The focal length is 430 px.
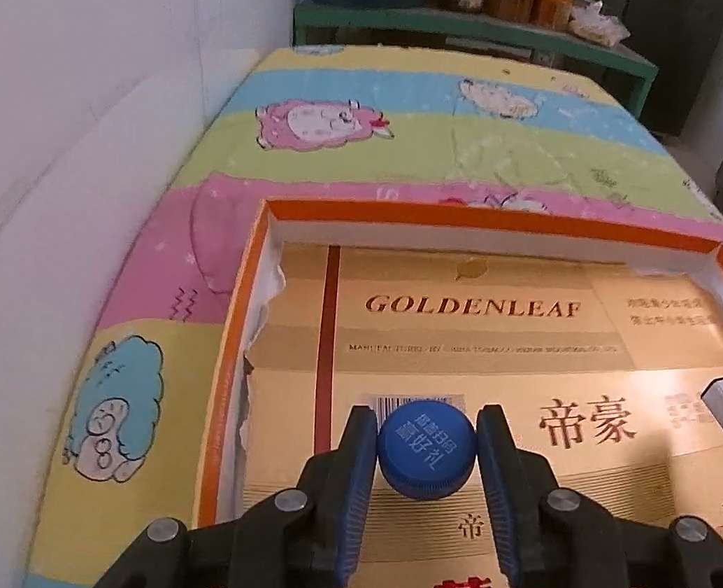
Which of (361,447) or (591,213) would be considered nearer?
(361,447)

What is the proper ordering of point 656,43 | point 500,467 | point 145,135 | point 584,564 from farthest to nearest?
1. point 656,43
2. point 145,135
3. point 500,467
4. point 584,564

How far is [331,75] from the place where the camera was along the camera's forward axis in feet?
1.487

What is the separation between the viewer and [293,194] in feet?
0.919

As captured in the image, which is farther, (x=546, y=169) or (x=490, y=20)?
(x=490, y=20)

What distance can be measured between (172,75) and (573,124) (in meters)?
0.400

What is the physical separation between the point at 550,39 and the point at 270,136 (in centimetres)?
72.6

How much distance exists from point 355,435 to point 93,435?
5.47 inches

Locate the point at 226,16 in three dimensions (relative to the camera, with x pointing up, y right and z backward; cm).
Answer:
(29.7, -15.7, -37.9)

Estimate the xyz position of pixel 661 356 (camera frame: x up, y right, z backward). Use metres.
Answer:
(-0.033, 0.160, -0.189)

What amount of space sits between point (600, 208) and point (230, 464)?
0.995ft

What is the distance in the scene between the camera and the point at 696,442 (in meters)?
0.153

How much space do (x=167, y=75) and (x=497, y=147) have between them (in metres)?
0.280

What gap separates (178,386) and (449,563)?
5.33 inches

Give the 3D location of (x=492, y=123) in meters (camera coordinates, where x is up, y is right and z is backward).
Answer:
(0.165, 0.121, -0.375)

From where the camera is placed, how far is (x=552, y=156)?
340 mm

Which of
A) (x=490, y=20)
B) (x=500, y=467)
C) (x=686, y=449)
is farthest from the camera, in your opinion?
(x=490, y=20)

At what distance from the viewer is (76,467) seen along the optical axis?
0.148 meters

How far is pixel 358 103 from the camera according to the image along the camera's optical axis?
0.391 m

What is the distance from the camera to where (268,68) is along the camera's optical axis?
0.477 m

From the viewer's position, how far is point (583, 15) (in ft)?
2.380

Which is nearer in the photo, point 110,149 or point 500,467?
point 500,467

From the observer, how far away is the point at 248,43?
0.475 meters
